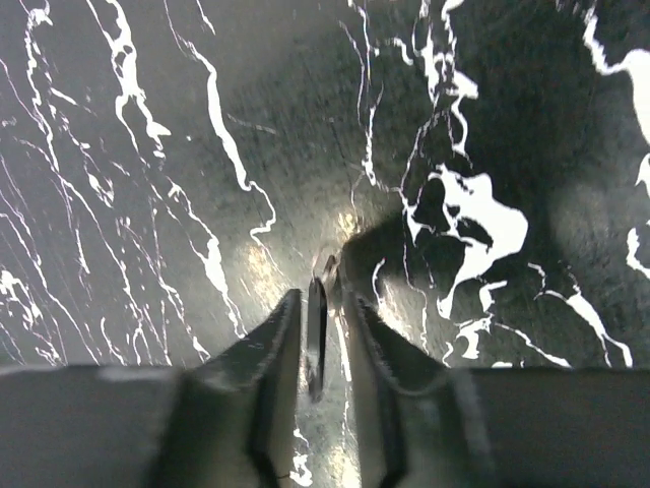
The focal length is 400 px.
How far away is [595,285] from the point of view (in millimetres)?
132

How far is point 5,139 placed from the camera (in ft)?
0.755

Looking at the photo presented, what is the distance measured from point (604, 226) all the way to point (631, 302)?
0.090 ft

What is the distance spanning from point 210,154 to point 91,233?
102mm

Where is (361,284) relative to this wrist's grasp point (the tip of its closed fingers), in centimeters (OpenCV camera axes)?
(1.5, -0.4, 1.8)

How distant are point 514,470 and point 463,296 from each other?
4.47 inches

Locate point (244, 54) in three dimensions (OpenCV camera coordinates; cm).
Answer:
(-3.3, -7.6, 15.5)

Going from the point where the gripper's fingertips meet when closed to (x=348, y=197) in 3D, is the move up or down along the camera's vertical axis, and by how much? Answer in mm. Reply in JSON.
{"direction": "up", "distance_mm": 39}

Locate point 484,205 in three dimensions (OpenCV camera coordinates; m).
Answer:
(0.054, -0.015, 0.138)

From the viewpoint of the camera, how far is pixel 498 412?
44 millimetres

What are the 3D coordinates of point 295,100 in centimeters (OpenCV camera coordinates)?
(-1.3, -5.7, 15.3)

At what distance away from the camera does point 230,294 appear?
0.198 metres

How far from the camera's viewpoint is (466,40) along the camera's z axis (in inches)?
4.91

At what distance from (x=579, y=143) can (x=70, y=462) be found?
0.465 ft

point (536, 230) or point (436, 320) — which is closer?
point (536, 230)

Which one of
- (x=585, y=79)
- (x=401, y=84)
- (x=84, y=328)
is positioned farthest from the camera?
(x=84, y=328)

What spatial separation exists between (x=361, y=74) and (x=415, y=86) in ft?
0.066

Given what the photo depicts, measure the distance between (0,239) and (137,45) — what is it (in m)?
0.185

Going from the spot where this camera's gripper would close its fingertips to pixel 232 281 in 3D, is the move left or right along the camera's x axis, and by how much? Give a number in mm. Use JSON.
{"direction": "left", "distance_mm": 46}

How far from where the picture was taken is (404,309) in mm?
162

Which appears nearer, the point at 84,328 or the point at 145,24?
the point at 145,24

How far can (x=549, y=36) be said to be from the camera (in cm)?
11.6

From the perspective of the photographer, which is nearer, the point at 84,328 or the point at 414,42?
the point at 414,42

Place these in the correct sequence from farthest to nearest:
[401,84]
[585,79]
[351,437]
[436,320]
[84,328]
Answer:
[84,328] > [351,437] > [436,320] > [401,84] > [585,79]

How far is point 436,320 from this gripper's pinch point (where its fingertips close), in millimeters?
46

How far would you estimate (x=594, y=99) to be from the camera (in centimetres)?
11.6

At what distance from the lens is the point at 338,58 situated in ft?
0.465
